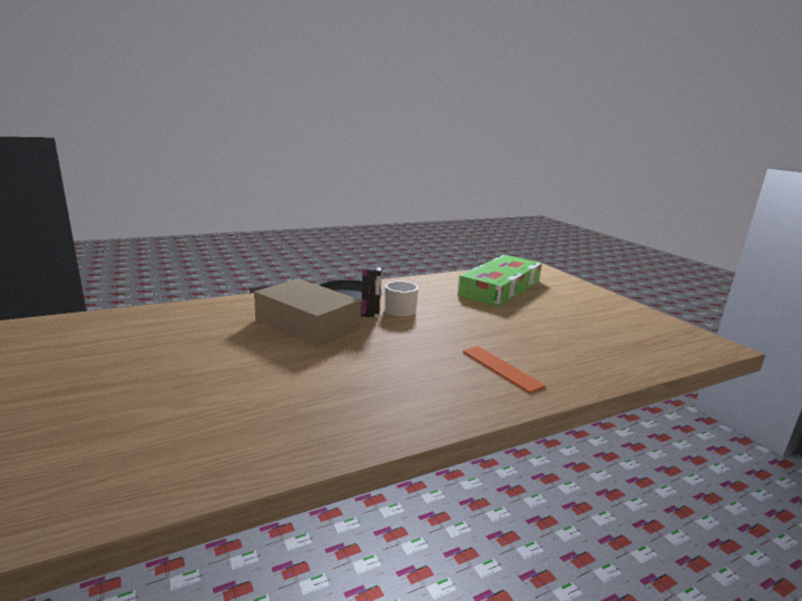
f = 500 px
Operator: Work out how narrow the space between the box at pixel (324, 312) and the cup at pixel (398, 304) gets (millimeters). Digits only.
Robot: 76
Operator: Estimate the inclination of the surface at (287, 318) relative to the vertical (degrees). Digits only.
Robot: 0
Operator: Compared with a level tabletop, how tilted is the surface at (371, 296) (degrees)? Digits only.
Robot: 90
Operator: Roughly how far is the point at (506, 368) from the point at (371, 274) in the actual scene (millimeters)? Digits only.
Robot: 258
